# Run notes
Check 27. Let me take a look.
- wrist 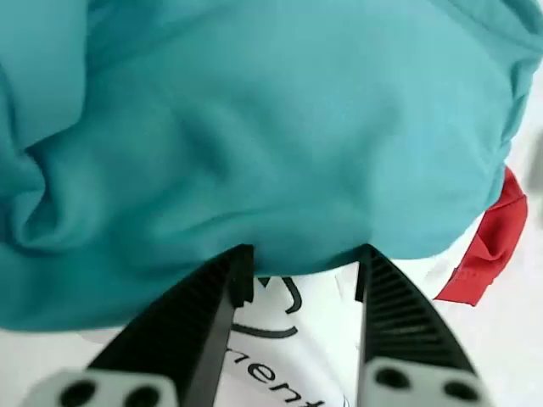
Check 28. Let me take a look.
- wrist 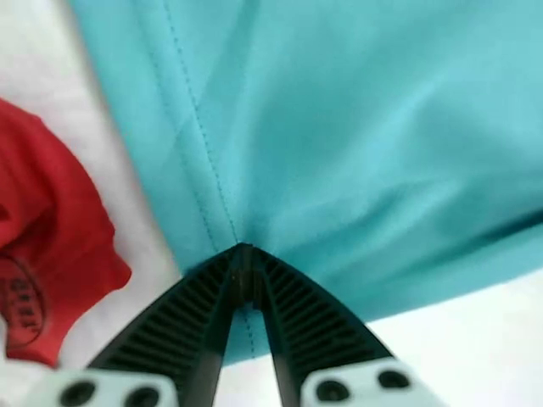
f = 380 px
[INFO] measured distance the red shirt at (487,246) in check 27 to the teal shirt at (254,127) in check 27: 145 mm
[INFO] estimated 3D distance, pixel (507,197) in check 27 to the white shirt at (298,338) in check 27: 135 mm
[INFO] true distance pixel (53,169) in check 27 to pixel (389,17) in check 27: 141 mm
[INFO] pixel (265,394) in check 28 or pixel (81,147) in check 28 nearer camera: pixel (81,147) in check 28
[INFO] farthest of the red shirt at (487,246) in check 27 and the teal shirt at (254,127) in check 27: the red shirt
